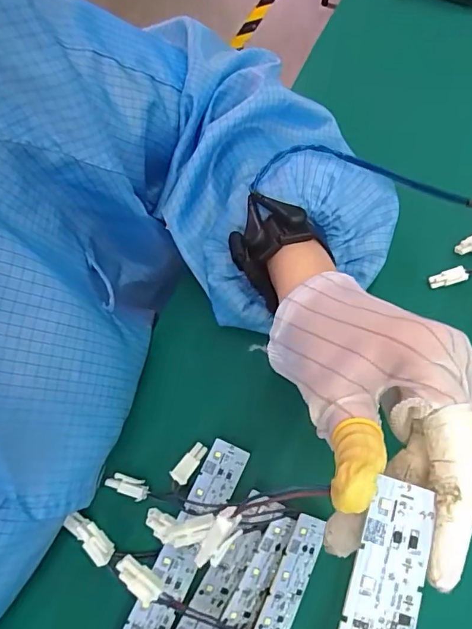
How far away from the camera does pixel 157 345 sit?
0.343 meters

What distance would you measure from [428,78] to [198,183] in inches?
13.64

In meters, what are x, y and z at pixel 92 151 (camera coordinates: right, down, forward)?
(-0.072, -0.088, 0.252)

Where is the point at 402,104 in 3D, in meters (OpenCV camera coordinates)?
(0.209, -0.261, 0.517)

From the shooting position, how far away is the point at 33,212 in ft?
0.832

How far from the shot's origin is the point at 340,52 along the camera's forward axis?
49.7cm

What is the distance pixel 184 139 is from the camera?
1.027 ft

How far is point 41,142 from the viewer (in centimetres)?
23.6

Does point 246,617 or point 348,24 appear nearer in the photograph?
point 246,617

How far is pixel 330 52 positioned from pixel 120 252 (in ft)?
1.189

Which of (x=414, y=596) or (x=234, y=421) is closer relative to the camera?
(x=414, y=596)

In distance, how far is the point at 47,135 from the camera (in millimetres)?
236

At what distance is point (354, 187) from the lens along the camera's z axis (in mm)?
273

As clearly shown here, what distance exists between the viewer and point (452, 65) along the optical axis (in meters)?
0.445

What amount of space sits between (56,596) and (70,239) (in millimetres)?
221

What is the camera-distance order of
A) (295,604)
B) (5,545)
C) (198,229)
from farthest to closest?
(198,229)
(295,604)
(5,545)

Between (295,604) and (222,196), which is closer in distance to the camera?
(295,604)

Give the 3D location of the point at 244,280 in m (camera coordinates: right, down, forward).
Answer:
(0.009, -0.023, 0.286)

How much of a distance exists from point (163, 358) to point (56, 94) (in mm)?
180

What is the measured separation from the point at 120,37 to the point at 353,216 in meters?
0.178

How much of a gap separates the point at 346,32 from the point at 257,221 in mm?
355

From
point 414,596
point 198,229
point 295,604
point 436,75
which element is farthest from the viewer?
point 436,75

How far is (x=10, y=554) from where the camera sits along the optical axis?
0.796 ft
